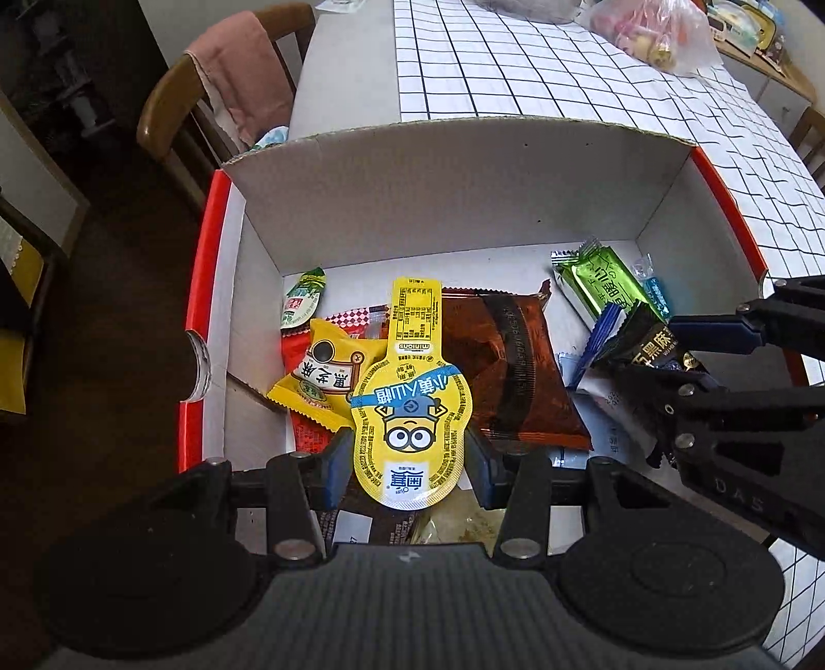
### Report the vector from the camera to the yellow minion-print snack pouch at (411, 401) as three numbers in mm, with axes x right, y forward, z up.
(1, 158, -24)

